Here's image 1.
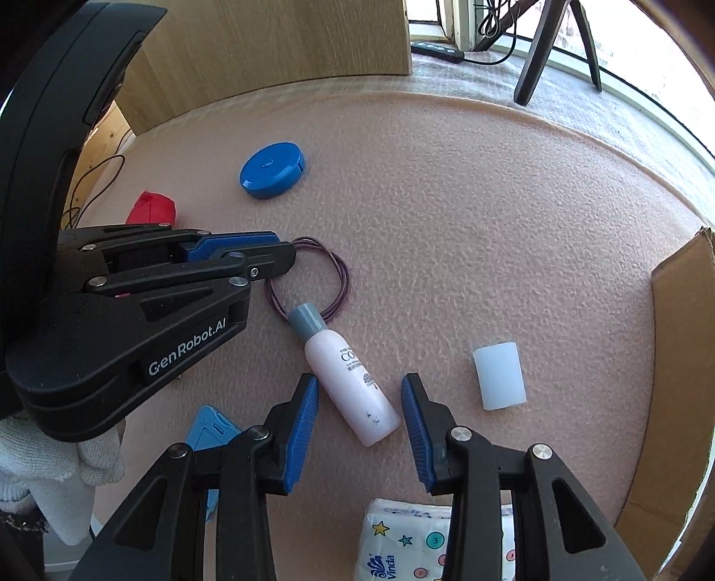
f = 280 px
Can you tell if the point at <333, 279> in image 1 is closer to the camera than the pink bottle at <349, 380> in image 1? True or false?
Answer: False.
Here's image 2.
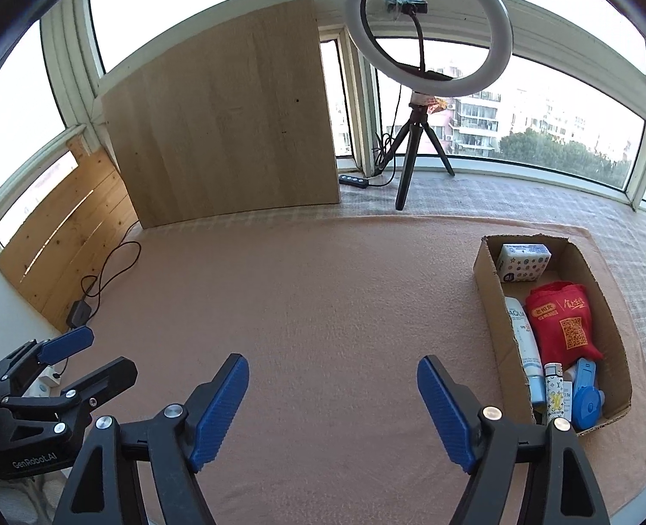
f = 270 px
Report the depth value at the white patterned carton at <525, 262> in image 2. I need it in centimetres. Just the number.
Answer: 26.9
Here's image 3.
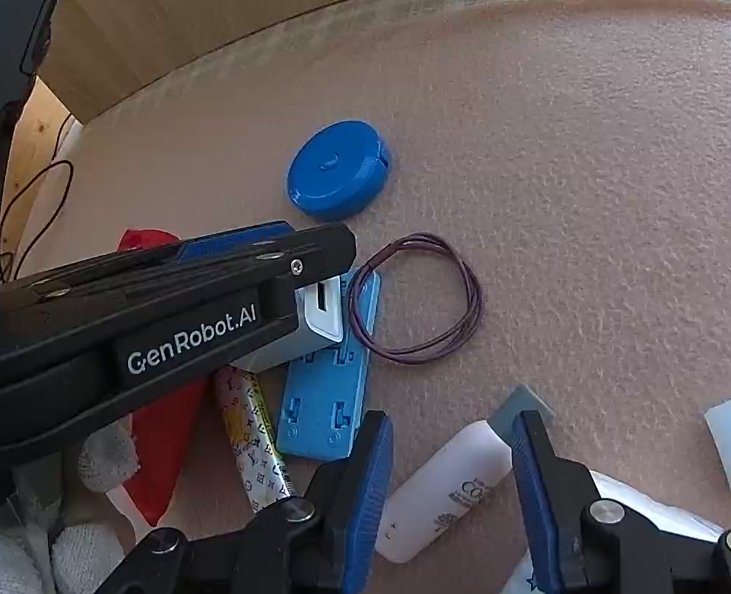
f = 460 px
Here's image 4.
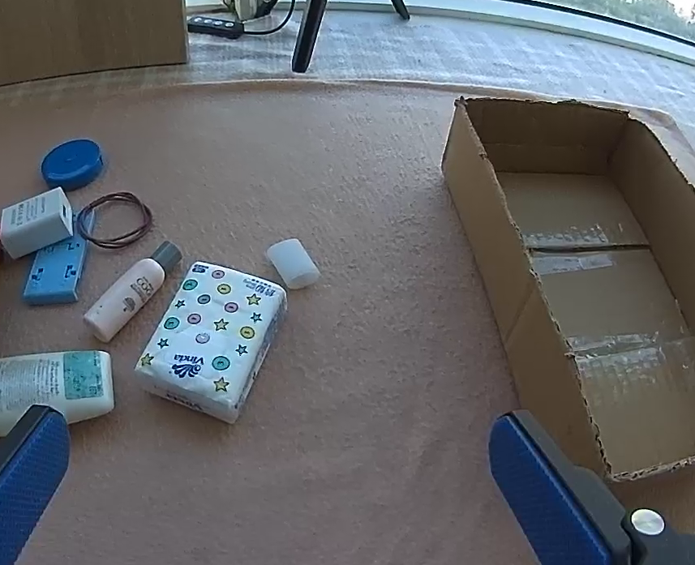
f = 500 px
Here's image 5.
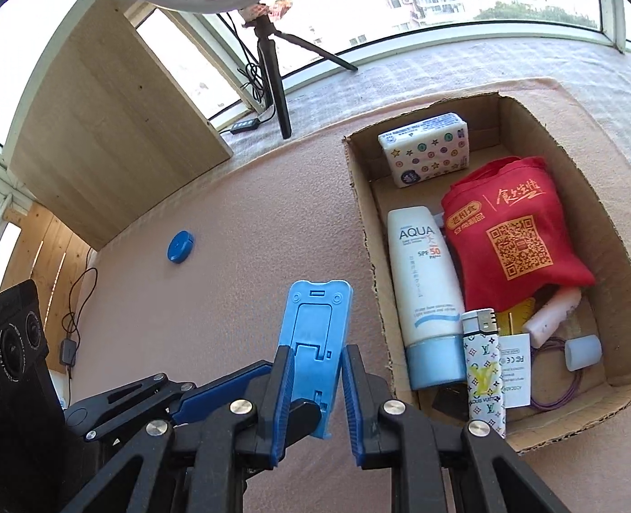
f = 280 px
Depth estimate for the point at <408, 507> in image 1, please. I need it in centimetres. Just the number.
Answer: 9.9
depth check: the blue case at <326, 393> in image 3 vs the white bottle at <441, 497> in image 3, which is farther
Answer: blue case
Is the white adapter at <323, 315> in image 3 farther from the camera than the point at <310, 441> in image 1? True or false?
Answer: True.
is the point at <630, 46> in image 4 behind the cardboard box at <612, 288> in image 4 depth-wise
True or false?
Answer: True.
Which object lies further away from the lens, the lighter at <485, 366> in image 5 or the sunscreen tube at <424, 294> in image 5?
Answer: sunscreen tube
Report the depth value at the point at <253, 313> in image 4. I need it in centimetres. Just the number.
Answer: 24.8
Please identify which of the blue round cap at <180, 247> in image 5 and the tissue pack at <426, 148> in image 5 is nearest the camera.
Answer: tissue pack
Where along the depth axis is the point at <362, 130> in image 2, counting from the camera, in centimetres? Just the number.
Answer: 48.4
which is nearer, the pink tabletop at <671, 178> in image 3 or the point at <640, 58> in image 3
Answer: pink tabletop at <671, 178> in image 3
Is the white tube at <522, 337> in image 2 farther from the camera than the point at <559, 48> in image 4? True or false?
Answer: False.
